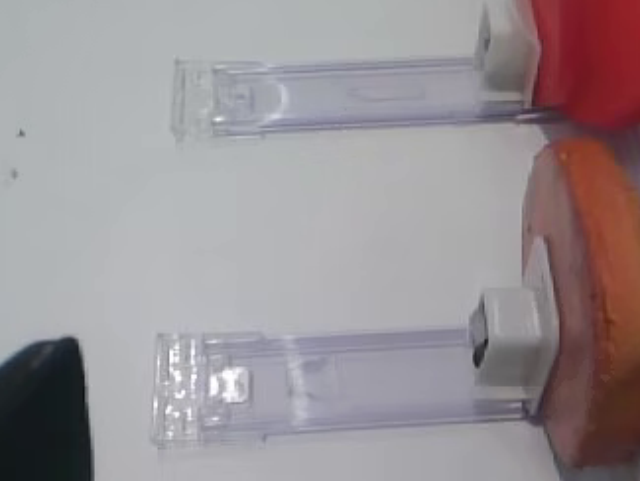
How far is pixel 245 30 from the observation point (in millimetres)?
427

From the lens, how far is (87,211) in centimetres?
38.1

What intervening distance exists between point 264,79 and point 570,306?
0.616ft

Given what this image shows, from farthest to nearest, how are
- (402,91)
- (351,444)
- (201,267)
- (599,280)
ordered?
(402,91), (201,267), (351,444), (599,280)

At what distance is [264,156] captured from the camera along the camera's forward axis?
39.2cm

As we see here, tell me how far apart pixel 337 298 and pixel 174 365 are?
0.063 m

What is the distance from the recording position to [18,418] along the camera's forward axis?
0.109 m

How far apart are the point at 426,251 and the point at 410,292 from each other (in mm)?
19

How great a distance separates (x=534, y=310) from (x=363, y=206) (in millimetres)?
100

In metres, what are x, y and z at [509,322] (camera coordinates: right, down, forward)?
(0.059, 0.025, 0.300)

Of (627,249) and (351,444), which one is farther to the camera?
(351,444)

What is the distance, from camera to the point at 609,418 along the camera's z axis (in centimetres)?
26.4

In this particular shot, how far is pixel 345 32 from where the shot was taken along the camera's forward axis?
0.424 metres

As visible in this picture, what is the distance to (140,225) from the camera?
378mm

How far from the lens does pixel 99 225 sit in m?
0.378

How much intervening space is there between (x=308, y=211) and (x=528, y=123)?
0.100 meters

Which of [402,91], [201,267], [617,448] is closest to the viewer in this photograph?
[617,448]

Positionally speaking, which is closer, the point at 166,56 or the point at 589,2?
the point at 589,2

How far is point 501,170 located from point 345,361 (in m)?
0.102

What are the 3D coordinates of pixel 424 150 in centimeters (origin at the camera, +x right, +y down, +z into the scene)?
(4.3, -3.6, 39.0)

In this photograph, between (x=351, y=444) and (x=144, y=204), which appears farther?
(x=144, y=204)

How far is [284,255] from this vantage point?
0.368 m

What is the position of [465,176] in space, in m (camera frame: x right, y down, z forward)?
(0.058, -0.026, 0.383)
